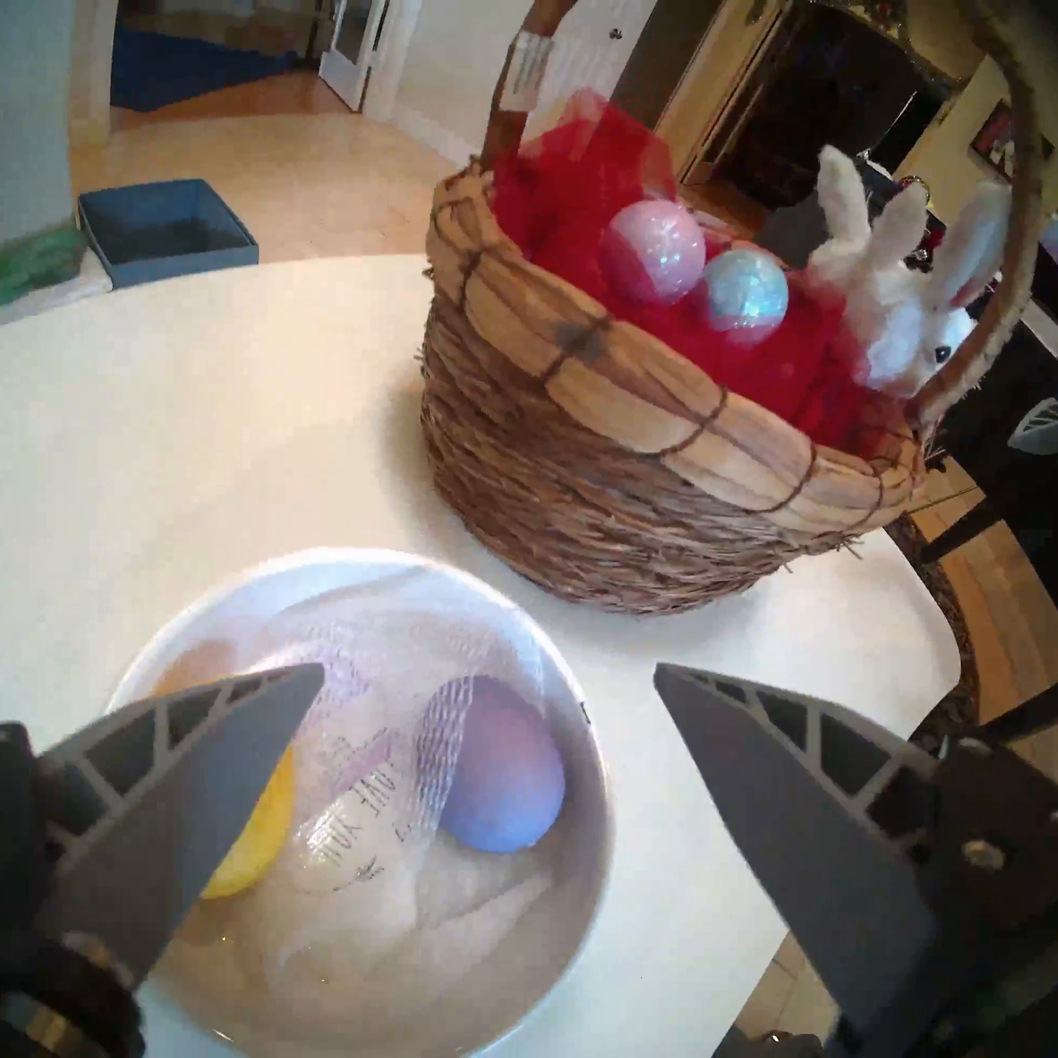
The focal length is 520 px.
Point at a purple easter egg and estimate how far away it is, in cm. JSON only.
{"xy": [500, 767], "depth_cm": 14.6}
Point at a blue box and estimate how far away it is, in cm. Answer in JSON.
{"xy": [170, 229], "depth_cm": 119.9}
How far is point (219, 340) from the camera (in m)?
0.265
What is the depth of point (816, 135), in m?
3.378
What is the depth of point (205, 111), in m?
2.203
